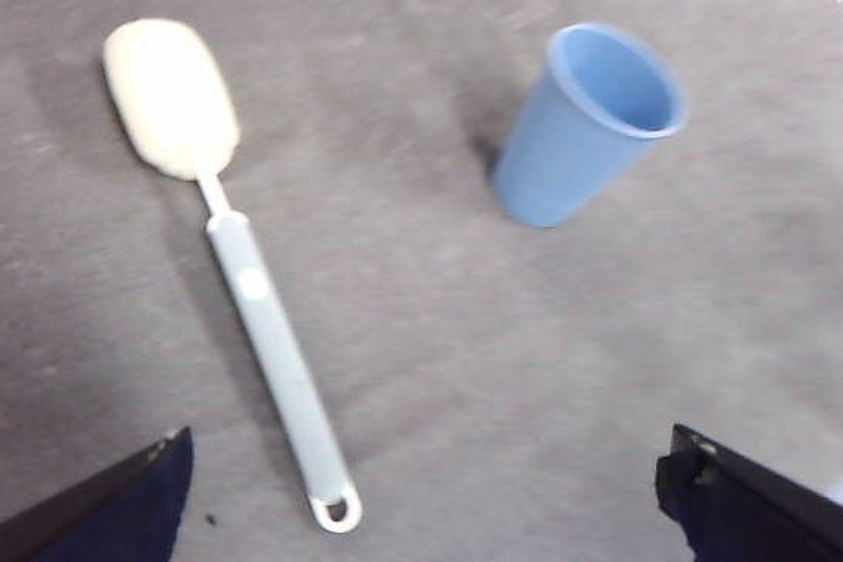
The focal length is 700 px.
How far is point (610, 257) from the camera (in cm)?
47.2
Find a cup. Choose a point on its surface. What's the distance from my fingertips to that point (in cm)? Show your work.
Where the fingertips would meet: pixel (431, 451), depth ≈ 13.3 cm
Cup: pixel (613, 81), depth ≈ 42.2 cm
Forward = object depth − fingertip depth = 42.2 − 13.3 = 28.9 cm
Right of the fingertips ≈ 10.9 cm
Down from the fingertips ≈ -16.4 cm
Straight-line distance = √(forward² + right² + down²) = √(28.9² + 10.9² + (-16.4)²) = 35.0 cm
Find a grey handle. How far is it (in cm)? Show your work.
Pixel: (229, 230)
Opposite edges: (224, 212), (345, 529)
Span in the image = √((345 − 224)² + (529 − 212)²) = 339 px
Real span ≈ 16.6 cm
Distance from the camera = focal length × real span ÷ span in the image = 700 × 16.6 ÷ 339 = 34.3 cm
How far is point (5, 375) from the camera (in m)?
0.301
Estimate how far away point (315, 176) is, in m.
0.416
